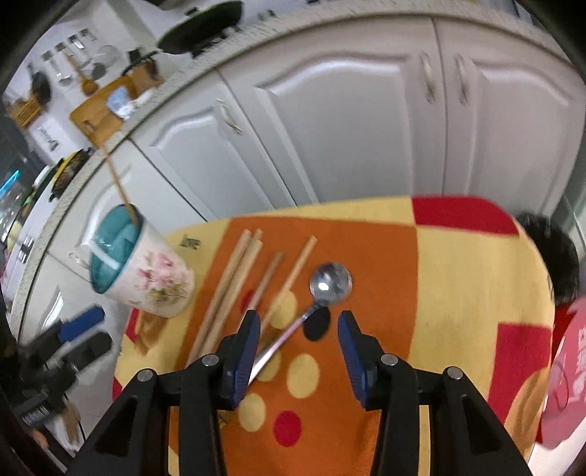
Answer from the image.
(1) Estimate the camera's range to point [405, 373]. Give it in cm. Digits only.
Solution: 6.6
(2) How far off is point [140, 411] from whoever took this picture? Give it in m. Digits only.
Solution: 0.046
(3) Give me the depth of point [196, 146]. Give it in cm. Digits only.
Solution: 56.4
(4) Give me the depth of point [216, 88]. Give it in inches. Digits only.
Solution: 15.1
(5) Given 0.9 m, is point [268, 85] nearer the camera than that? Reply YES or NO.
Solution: YES
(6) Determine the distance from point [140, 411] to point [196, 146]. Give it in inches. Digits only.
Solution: 27.1
